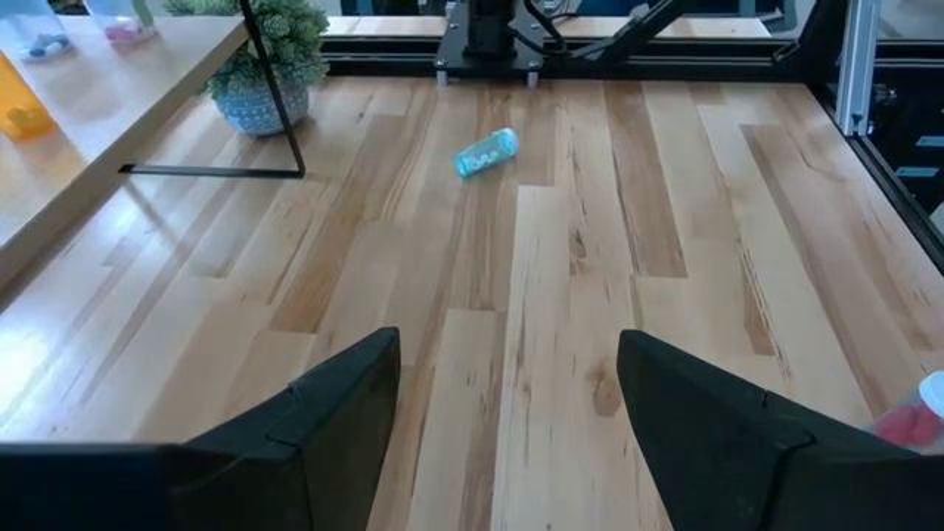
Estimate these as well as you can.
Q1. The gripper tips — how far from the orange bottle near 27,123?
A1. Measured from the fingertips, the orange bottle near 27,123 is 308 millimetres away.

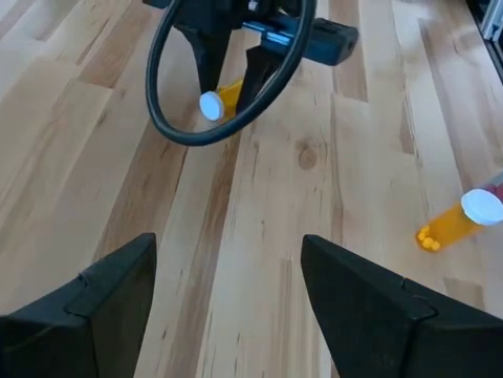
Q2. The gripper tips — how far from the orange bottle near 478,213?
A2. Measured from the fingertips, the orange bottle near 478,213 is 221 millimetres away.

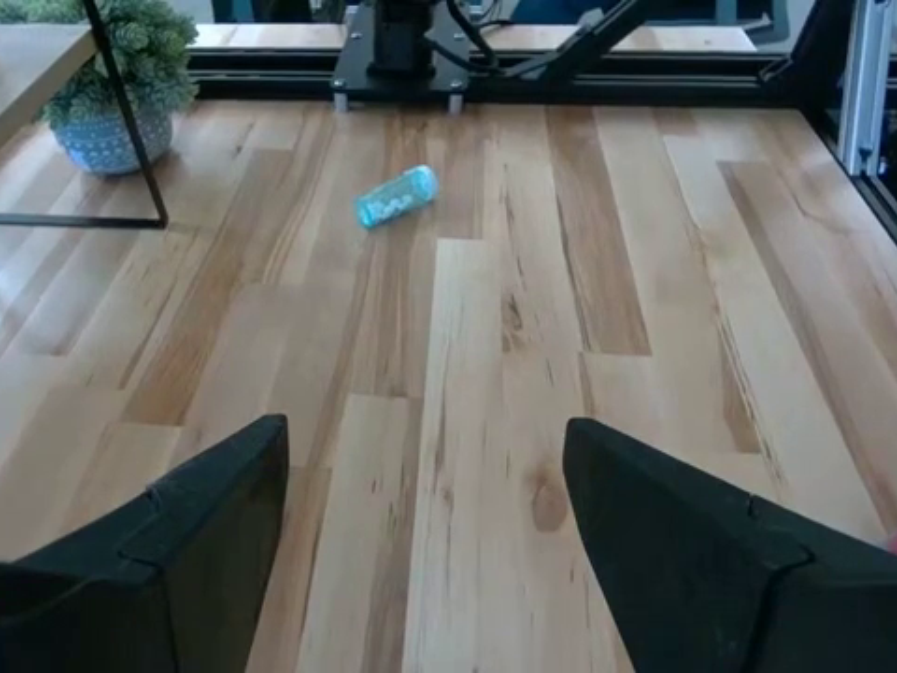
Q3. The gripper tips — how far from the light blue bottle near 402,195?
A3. Measured from the fingertips, the light blue bottle near 402,195 is 368 millimetres away.

